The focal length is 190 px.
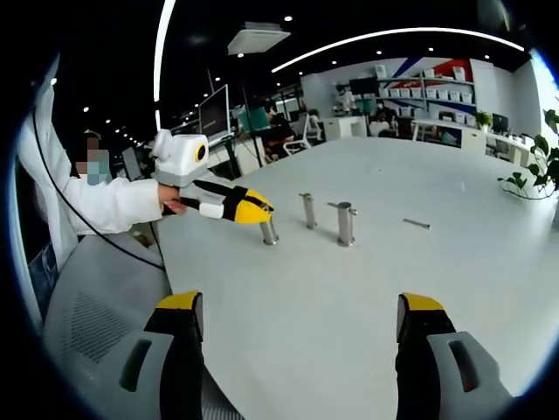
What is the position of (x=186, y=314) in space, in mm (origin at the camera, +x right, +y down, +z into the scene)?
(-53, 51, 72)

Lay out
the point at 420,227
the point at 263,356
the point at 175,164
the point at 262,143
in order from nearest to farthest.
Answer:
the point at 263,356, the point at 175,164, the point at 420,227, the point at 262,143

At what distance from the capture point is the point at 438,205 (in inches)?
11.54

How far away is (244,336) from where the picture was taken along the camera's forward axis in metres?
0.168

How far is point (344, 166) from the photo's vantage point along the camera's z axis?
0.587m

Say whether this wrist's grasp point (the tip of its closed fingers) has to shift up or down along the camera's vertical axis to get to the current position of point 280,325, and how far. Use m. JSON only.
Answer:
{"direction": "down", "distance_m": 0.062}

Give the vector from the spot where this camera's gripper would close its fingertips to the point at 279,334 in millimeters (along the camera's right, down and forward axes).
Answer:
(-16, 67, 41)

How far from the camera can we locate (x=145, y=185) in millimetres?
208

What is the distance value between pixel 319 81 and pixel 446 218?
5962mm

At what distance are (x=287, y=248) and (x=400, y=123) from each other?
525.4 centimetres

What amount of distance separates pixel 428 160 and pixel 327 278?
61.5cm

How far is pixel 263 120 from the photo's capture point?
5.887 feet

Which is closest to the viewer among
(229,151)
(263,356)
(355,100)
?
(263,356)

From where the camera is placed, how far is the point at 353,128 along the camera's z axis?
3497 mm

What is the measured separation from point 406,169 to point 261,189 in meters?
0.456

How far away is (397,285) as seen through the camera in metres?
0.183

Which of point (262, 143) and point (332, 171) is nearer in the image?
point (332, 171)

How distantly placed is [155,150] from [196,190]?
81 mm

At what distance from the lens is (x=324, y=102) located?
4.810 metres

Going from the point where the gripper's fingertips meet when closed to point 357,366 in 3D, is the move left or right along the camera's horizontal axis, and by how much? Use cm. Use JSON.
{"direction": "right", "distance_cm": 5.7}

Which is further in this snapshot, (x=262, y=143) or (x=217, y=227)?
(x=262, y=143)

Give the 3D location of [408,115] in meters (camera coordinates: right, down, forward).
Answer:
(3.356, -2.791, 3.955)

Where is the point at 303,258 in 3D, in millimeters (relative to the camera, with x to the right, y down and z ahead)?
(18, 66, 264)

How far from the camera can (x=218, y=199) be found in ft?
0.758

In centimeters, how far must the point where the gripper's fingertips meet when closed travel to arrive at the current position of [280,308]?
8.9

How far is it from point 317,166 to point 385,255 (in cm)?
46.9

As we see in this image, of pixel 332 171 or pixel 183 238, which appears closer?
pixel 183 238
